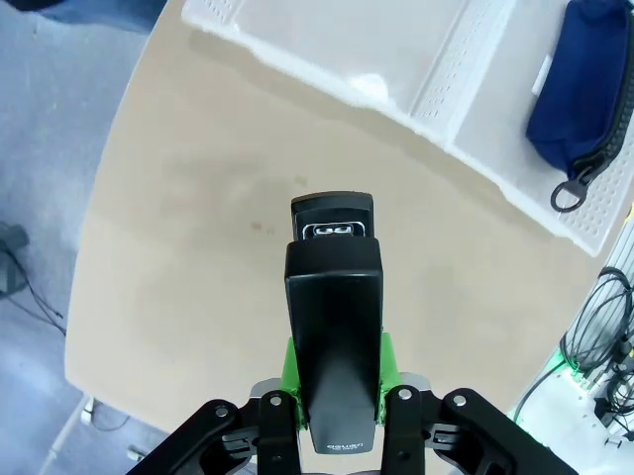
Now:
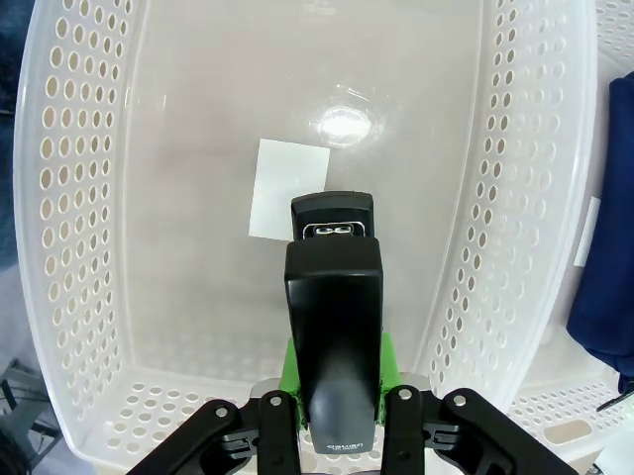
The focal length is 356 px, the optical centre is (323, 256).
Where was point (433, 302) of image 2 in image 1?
[435, 58]
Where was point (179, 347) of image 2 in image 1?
[266, 25]
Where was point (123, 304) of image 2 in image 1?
out of view
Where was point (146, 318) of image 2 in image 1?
[254, 1]
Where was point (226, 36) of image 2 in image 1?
out of view
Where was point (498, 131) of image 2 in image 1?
out of view
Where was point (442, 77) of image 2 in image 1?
out of view
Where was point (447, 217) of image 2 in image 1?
[452, 15]
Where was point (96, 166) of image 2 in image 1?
out of view
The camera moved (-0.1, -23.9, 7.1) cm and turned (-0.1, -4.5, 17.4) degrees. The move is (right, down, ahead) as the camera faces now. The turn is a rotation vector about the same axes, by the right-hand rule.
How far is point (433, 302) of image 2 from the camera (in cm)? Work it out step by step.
In image 1: (435, 58)
Lens distortion: too large to triangulate
Depth by eye ≈ 20.9 cm
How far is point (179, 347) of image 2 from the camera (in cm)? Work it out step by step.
In image 1: (266, 25)
Lens distortion: too large to triangulate
Depth by eye ≈ 20.1 cm
